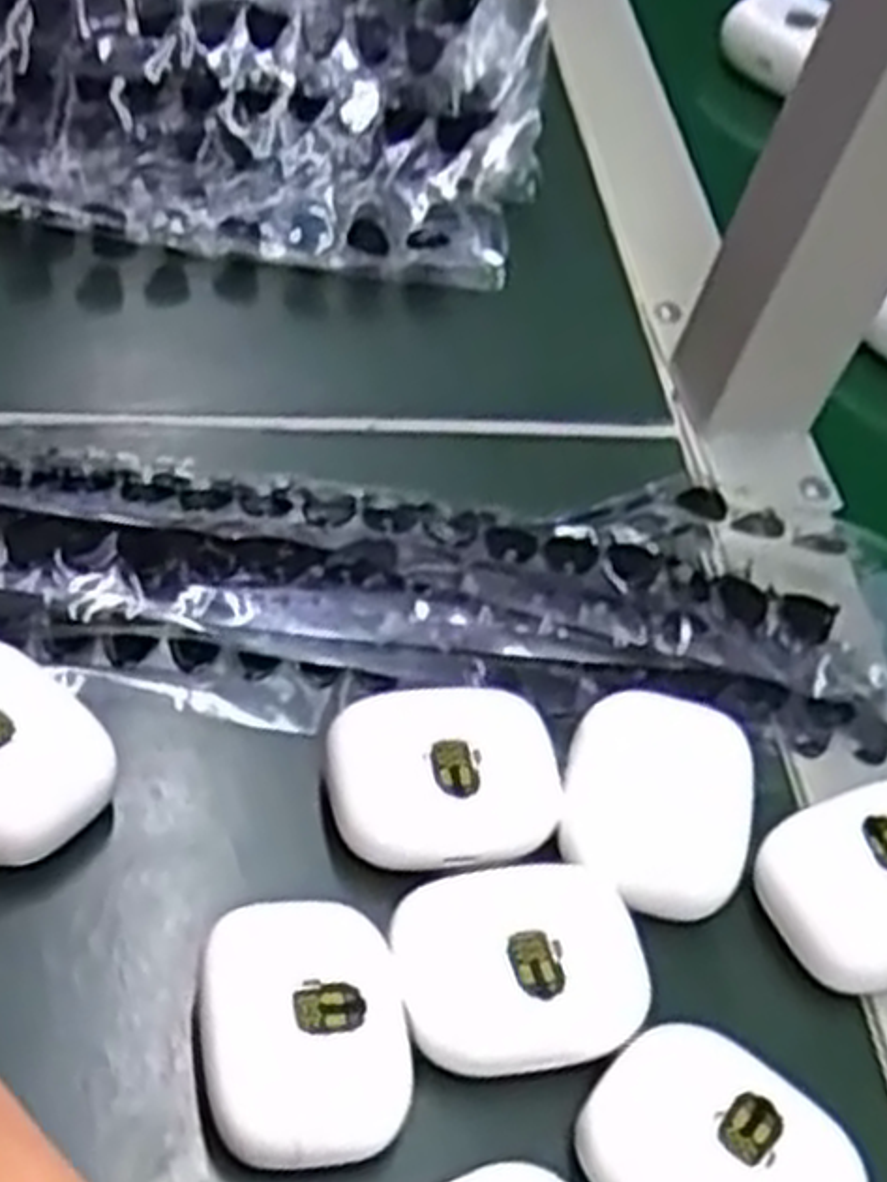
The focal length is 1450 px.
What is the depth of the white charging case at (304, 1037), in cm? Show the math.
Endpoints: (299, 901), (299, 1173)
Physical size: about 6.3 cm
Size in pixels = 1173 - 901 = 272 px
Distance = focal length * physical size / size in pixels = 1450 * 6.3 / 272 = 33.6 cm
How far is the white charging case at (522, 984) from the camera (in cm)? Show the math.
Endpoints: (398, 971), (649, 971)
Physical size: about 6.0 cm
Size in pixels = 649 - 398 = 251 px
Distance = focal length * physical size / size in pixels = 1450 * 6.0 / 251 = 34.7 cm
